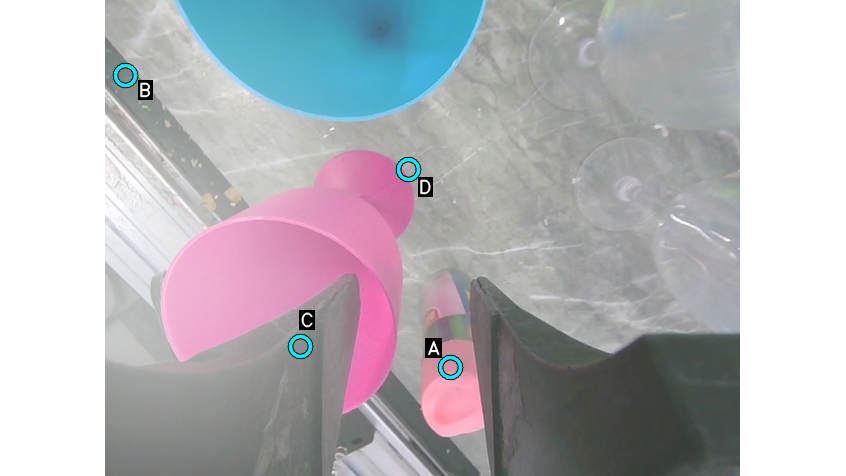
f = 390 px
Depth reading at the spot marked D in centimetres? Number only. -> 28.1
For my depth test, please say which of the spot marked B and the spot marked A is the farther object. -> spot marked B
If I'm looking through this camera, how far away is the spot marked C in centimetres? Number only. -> 7.9
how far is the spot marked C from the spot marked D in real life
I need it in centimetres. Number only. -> 21.4
